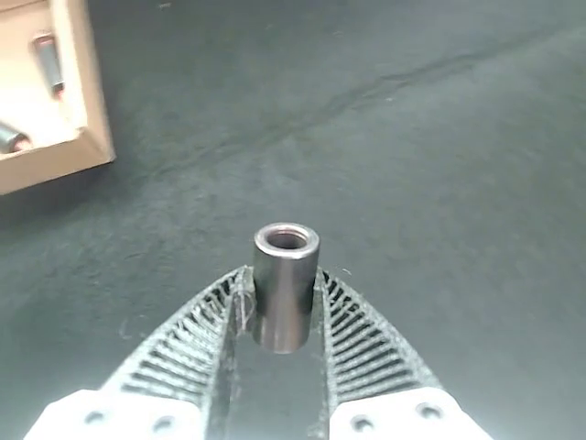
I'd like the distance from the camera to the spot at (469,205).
About 26.1 cm.

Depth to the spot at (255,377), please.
About 23.6 cm.

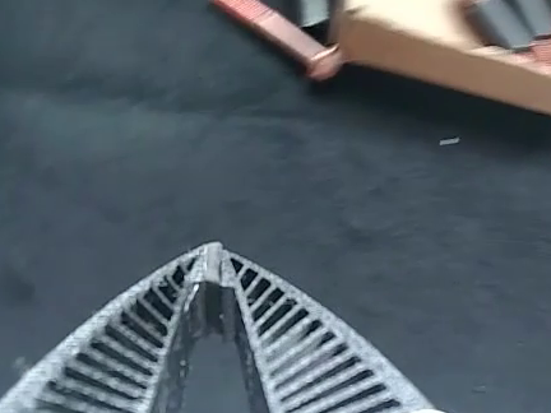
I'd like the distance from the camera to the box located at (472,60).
About 26.4 cm.

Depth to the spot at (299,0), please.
About 29.8 cm.

